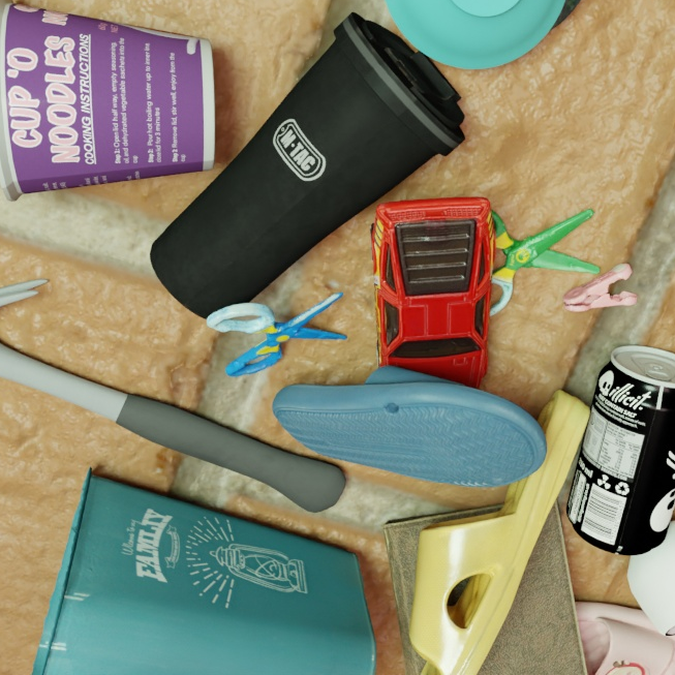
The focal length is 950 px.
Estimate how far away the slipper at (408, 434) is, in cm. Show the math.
Opposite edges: (276, 394), (544, 460)
Real size across the line of sight ≈ 19.5 cm
Apparent size = √((544 - 276)² + (460 - 394)²) = 276 px
Depth = focal length · real size / apparent size = 950 · 19.5 / 276 = 67.1 cm
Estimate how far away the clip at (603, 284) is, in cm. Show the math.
Opposite edges: (564, 307), (635, 294)
Real size across the line of sight ≈ 5.4 cm
Apparent size = √((635 - 564)² + (307 - 294)²) = 72 px
Depth = focal length · real size / apparent size = 950 · 5.4 / 72 = 71.2 cm
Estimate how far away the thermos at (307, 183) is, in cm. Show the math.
Opposite edges: (424, 56), (202, 317)
Real size across the line of sight ≈ 22.5 cm
Apparent size = √((424 - 202)² + (317 - 56)²) = 343 px
Depth = focal length · real size / apparent size = 950 · 22.5 / 343 = 62.3 cm
